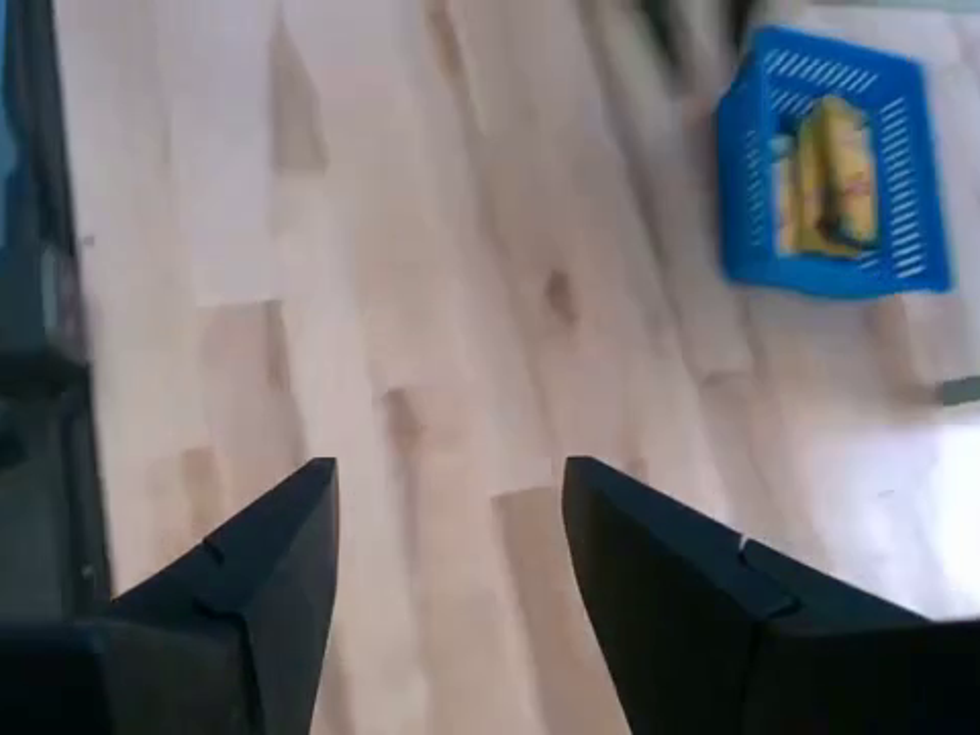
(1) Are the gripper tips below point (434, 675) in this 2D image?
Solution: No.
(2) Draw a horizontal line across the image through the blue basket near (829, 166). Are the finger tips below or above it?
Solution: The finger tips appear below the blue basket near (829, 166) in the image.
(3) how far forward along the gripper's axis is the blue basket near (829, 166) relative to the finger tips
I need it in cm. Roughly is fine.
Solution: Looks like 32 centimetres.
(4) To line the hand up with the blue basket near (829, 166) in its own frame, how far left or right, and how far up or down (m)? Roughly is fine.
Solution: You'd move 0.25 metres to the right and 0.03 metres up.
